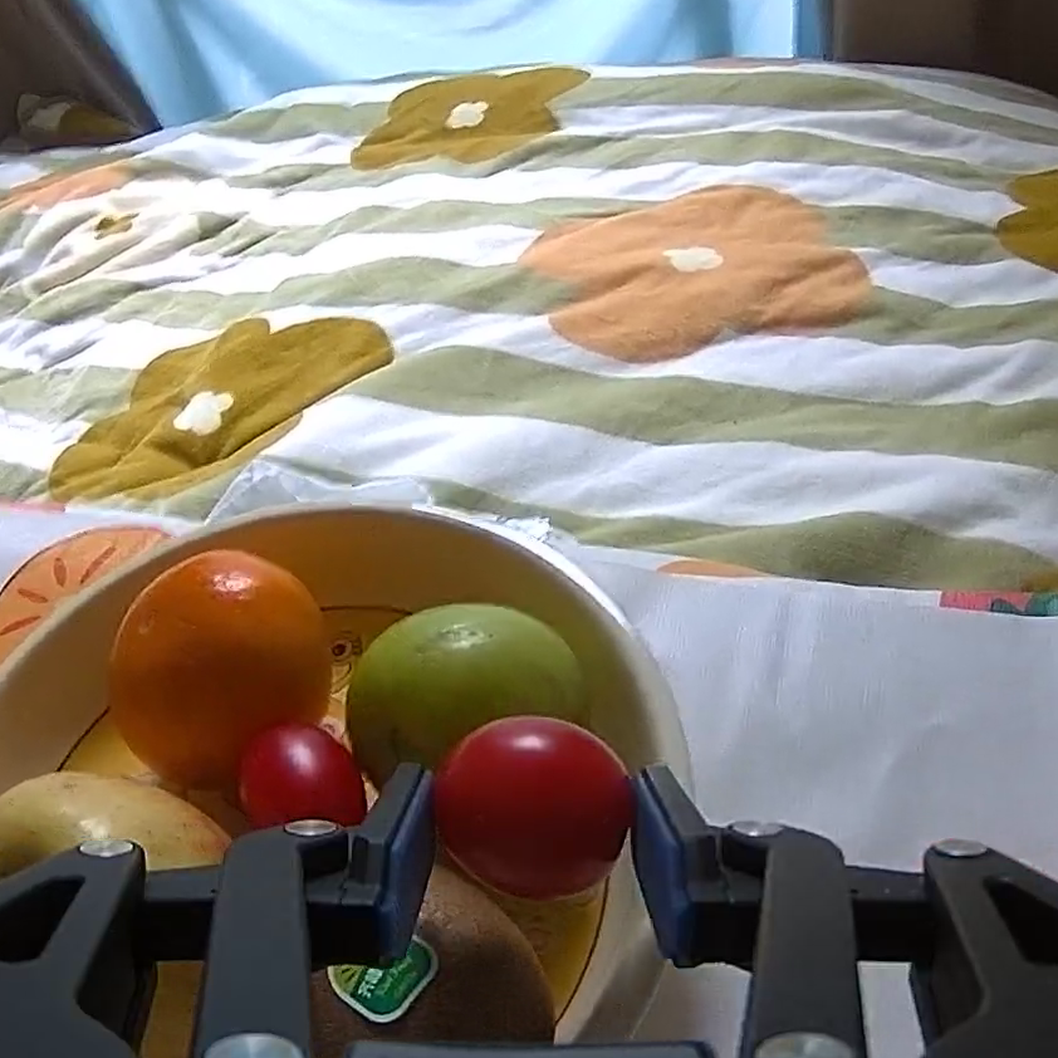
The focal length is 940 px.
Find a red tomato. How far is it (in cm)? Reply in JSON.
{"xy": [533, 806], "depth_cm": 13.1}
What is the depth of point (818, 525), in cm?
50.7
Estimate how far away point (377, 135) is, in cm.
107.1
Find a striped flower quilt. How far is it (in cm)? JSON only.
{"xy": [640, 321], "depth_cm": 69.0}
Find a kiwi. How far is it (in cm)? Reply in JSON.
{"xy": [450, 963], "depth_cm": 16.0}
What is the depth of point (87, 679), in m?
0.257
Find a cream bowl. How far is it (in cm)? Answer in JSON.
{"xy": [640, 660], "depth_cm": 21.0}
